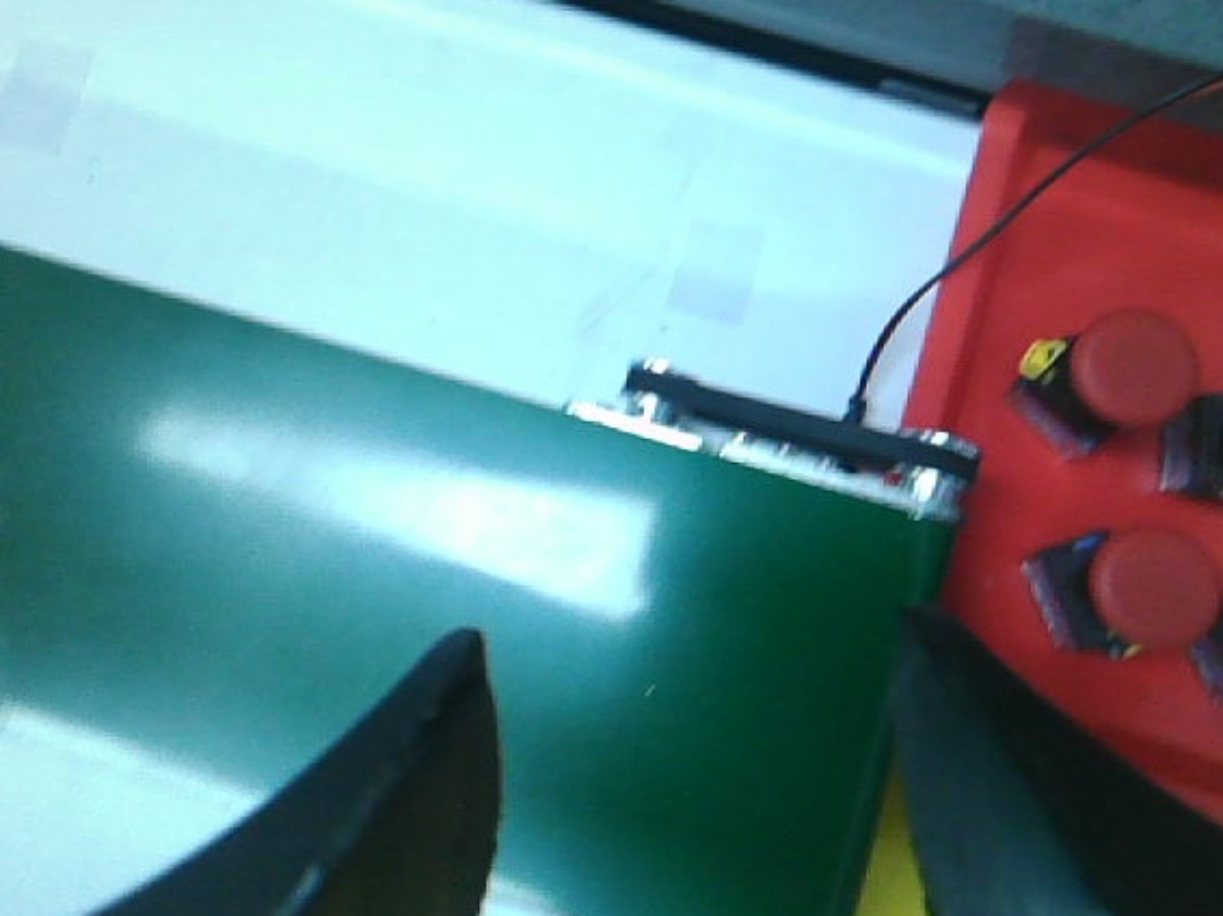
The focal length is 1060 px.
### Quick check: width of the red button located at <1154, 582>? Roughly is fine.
The span of the red button located at <1154, 582> from edge to edge is 4 cm.

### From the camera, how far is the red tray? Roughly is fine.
The camera's distance to the red tray comes out to 41 cm.

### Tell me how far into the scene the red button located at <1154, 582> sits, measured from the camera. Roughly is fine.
The camera's distance to the red button located at <1154, 582> comes out to 32 cm.

